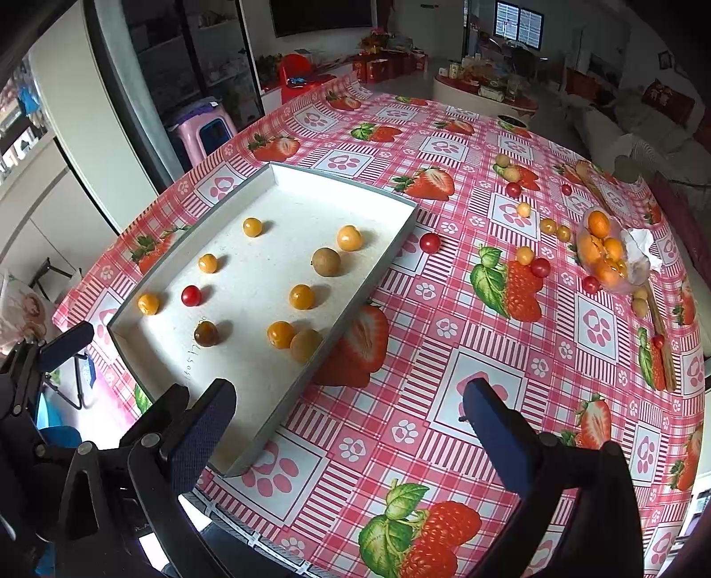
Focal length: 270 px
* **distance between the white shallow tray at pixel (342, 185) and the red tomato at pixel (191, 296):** 197 mm.
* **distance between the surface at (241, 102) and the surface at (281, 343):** 2047 mm.
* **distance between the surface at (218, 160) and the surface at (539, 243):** 441 mm.
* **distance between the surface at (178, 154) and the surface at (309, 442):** 1449 mm.
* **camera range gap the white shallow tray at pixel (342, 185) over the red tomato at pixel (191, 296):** 53 mm.
